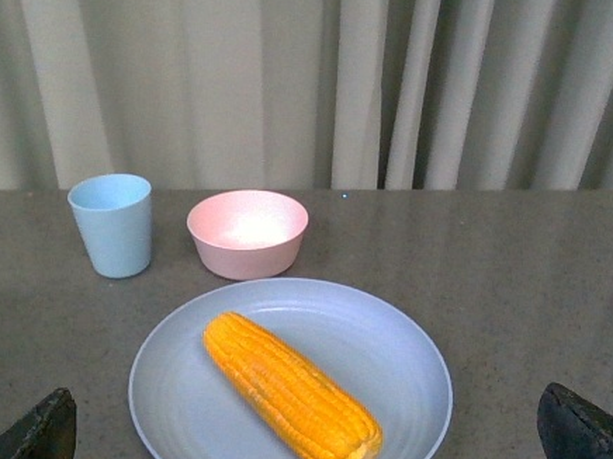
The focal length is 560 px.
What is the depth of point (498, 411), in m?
0.398
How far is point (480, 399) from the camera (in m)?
0.408
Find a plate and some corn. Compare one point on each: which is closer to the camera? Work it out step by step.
Plate: pixel (399, 354), depth ≈ 42.6 cm
Corn: pixel (290, 395), depth ≈ 35.3 cm
Depths: 35.3 < 42.6
Closer to the camera: corn
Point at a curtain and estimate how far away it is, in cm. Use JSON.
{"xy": [260, 58], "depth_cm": 59.9}
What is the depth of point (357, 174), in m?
0.689
